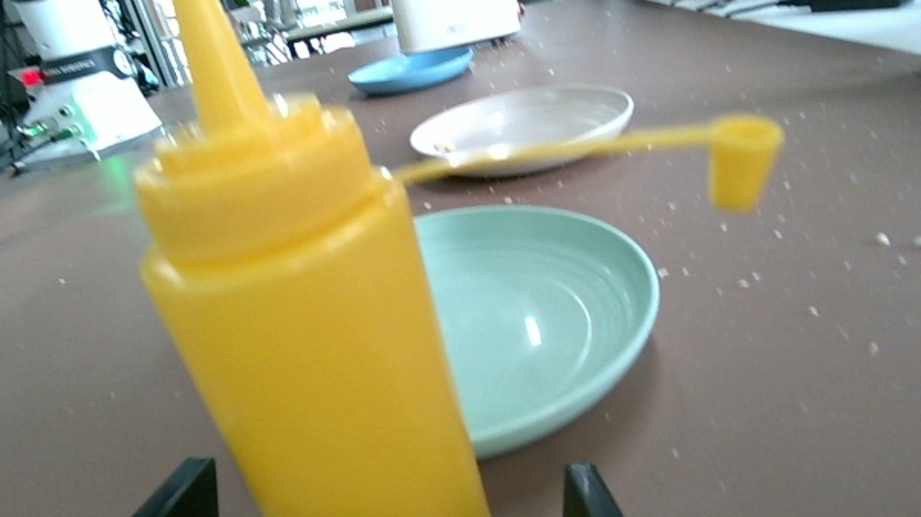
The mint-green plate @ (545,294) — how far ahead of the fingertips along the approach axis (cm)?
14.2
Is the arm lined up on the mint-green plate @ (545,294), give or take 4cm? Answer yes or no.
no
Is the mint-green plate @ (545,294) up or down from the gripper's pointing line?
up
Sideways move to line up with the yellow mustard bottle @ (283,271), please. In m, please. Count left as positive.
+0.011
